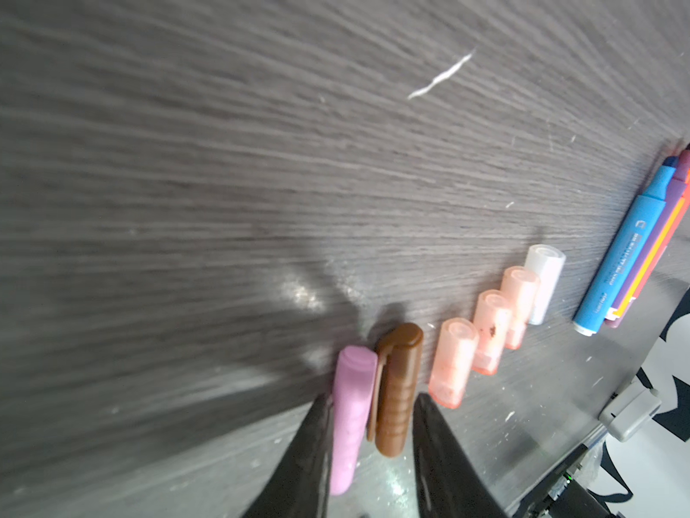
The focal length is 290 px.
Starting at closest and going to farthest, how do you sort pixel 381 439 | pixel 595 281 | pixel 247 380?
pixel 247 380
pixel 381 439
pixel 595 281

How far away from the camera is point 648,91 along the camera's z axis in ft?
0.429

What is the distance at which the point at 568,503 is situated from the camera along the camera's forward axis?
402mm

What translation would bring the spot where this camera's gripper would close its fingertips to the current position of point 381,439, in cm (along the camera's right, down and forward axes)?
(0.7, 2.1, 2.3)

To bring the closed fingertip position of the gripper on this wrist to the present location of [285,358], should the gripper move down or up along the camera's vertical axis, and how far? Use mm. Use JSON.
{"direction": "up", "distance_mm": 19}

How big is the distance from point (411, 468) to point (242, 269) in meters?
0.158

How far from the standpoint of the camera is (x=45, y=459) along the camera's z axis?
0.071 metres

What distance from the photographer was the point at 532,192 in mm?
117

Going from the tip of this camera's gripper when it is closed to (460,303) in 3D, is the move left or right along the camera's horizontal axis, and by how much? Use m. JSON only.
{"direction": "right", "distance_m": 0.043}

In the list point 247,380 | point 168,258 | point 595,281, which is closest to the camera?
point 168,258

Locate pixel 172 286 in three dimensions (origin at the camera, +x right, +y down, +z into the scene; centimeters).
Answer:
(-3.7, 0.6, 6.7)

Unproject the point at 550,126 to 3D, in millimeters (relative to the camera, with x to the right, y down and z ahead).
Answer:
(81, -49, 105)

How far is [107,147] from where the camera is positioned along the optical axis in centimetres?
5.3

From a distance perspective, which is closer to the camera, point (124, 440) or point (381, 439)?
point (124, 440)

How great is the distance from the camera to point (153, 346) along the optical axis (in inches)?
2.79

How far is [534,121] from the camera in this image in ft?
0.327

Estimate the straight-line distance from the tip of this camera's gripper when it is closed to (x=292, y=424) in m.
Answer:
0.028

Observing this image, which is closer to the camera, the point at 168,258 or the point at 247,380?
the point at 168,258

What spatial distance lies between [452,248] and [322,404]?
0.067m

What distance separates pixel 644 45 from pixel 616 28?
3.1cm

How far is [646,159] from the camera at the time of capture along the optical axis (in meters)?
0.162

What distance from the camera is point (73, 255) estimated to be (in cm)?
5.7

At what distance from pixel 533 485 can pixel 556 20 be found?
0.512 m

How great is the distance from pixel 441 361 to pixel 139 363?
106mm

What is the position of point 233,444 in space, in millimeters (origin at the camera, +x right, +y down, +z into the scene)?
(-34, 53, 95)

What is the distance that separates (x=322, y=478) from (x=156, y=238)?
0.073 m

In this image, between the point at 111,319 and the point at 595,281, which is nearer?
the point at 111,319
